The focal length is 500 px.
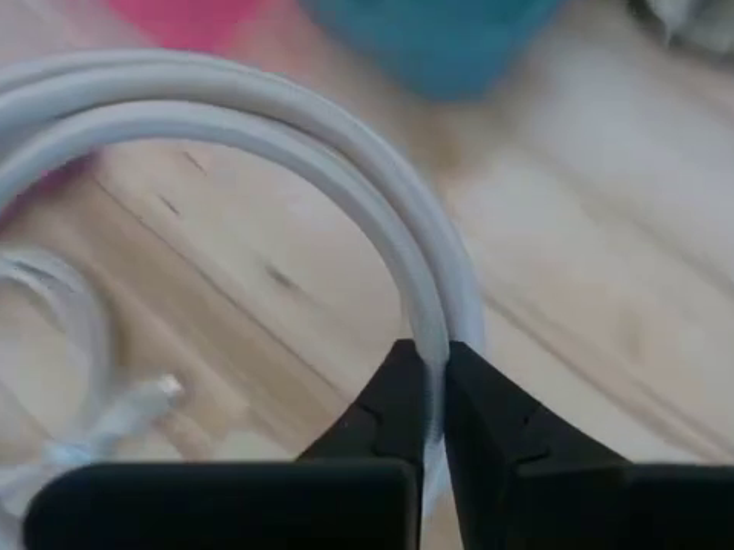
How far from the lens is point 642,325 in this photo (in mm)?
221

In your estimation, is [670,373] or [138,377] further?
[138,377]

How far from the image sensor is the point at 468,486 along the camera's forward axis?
77mm

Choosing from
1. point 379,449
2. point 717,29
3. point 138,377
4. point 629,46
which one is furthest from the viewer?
point 138,377

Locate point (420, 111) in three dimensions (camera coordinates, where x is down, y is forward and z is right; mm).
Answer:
(-84, 255, 28)

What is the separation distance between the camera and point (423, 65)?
9.68 inches

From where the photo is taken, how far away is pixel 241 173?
0.272 meters

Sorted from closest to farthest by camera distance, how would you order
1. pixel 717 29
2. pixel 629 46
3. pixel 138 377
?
pixel 717 29
pixel 629 46
pixel 138 377

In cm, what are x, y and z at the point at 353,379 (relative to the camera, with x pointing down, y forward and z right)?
(5.1, 24.5, -0.7)

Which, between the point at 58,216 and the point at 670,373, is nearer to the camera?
the point at 670,373

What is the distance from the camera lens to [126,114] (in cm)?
8.9

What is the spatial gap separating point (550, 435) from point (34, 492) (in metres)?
0.305

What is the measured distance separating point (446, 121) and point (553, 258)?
0.086 metres

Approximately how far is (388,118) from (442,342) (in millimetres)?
187

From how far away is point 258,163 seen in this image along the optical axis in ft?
0.888

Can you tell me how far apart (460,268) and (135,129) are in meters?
0.065

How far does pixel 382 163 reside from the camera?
9.4 cm

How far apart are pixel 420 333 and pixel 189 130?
0.185 feet

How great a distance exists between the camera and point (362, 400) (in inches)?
3.01

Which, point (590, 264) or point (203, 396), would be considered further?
point (203, 396)

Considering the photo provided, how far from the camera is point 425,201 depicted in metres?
0.097

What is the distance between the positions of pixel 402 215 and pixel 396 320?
5.98 inches

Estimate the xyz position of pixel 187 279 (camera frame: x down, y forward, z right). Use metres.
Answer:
(0.002, 0.271, -0.096)
